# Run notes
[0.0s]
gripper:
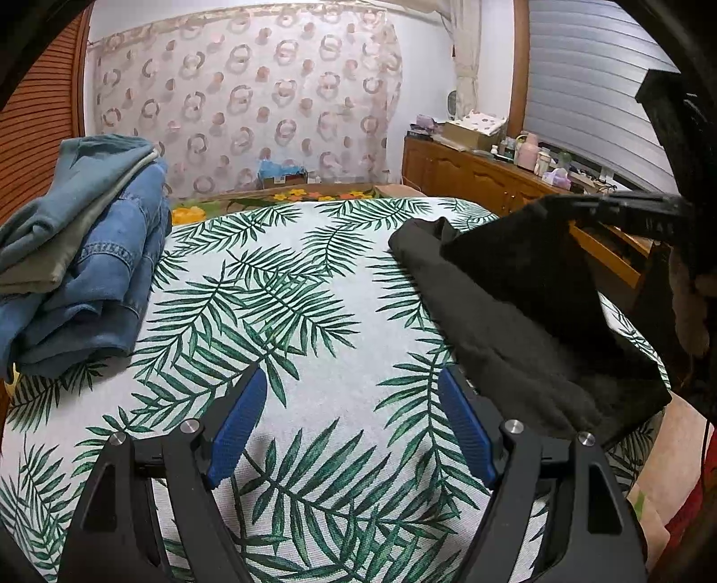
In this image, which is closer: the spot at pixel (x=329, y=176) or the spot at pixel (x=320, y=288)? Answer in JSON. {"answer": "spot at pixel (x=320, y=288)"}
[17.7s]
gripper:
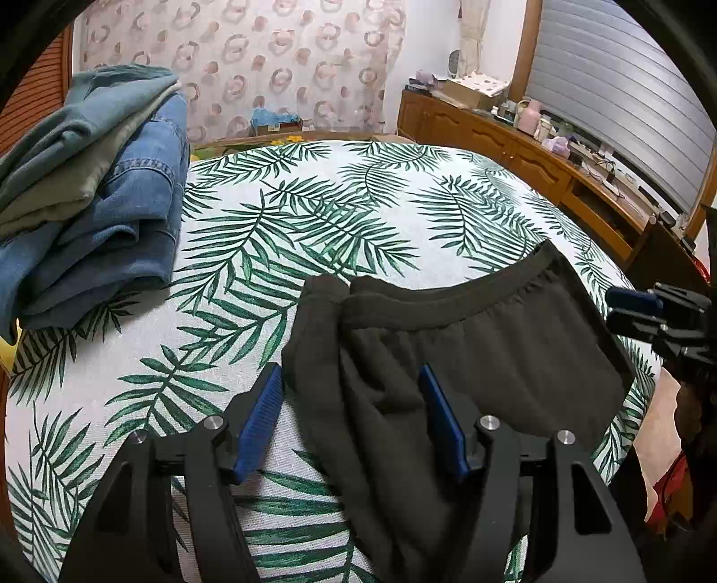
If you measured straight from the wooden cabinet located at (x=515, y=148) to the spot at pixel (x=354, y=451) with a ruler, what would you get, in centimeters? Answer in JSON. {"answer_cm": 155.5}
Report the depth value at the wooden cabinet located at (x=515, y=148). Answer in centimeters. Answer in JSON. {"answer_cm": 108.6}
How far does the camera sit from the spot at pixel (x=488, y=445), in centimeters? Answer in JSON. {"answer_cm": 6.6}
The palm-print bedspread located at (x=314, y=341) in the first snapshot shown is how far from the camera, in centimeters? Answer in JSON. {"answer_cm": 18.0}
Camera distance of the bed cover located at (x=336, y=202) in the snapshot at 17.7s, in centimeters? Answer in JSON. {"answer_cm": 22.9}
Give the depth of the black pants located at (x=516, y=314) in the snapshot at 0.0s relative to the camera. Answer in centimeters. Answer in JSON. {"answer_cm": 19.3}
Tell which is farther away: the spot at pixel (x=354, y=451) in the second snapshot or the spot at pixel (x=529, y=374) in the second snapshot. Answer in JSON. {"answer": "spot at pixel (x=529, y=374) in the second snapshot"}
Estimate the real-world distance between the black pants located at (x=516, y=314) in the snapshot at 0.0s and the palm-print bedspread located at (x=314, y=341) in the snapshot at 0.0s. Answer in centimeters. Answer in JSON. {"answer_cm": 15.7}
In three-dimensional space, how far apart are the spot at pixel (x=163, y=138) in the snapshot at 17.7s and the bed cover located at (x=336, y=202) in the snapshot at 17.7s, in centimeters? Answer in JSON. {"answer_cm": 15.3}
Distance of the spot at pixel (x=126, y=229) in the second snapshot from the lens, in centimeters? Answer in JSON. {"answer_cm": 10.5}
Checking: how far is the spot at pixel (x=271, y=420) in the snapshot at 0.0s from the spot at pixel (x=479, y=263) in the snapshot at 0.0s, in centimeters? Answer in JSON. {"answer_cm": 19.3}
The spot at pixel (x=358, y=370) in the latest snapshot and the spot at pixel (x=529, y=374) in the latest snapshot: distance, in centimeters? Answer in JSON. {"answer_cm": 9.7}
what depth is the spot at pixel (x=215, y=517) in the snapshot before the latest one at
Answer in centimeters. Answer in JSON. {"answer_cm": 4.1}
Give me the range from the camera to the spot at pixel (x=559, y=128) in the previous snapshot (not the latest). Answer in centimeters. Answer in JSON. {"answer_cm": 106.5}
